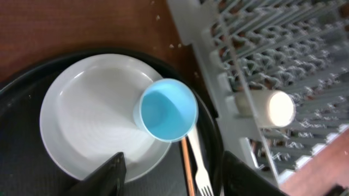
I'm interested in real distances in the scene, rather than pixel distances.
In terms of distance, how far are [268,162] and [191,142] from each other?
122 millimetres

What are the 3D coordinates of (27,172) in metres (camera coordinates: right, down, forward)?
(-0.187, 0.094, 0.223)

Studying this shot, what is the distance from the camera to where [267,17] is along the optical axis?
13.97 inches

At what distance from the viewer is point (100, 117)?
0.869 feet

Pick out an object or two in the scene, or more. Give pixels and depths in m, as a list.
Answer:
- pale grey plate (82,120): 0.255 m
- light blue cup (166,109): 0.292 m

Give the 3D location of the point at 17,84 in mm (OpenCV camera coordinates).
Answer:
(-199, -18, 222)

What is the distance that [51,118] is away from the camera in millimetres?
233

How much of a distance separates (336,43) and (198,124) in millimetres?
495

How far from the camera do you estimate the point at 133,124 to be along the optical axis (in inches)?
11.12

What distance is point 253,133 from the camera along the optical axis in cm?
26.6

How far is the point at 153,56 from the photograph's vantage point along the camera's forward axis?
0.30 m

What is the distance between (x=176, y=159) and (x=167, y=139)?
0.350 feet

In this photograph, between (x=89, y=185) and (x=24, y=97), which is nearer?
(x=89, y=185)

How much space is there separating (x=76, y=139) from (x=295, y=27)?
57.5cm

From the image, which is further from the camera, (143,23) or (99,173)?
(143,23)

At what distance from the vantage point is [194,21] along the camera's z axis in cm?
30.4

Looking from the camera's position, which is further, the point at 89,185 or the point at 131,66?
the point at 131,66

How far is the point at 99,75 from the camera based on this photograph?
272mm
